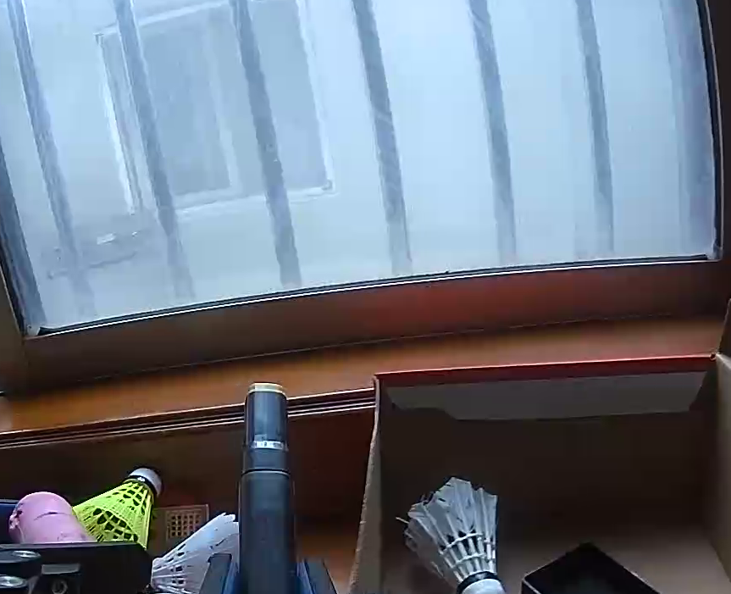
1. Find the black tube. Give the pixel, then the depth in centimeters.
(x=267, y=552), 12.5 cm
